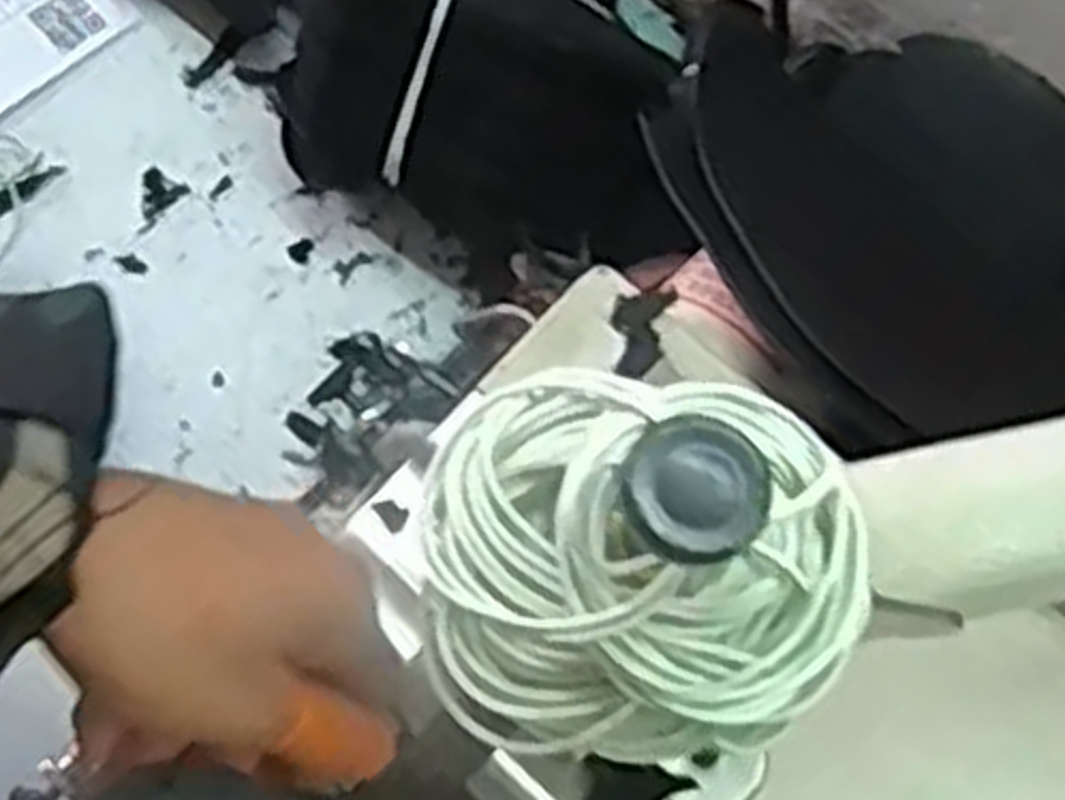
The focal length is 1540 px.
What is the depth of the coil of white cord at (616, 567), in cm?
25.7
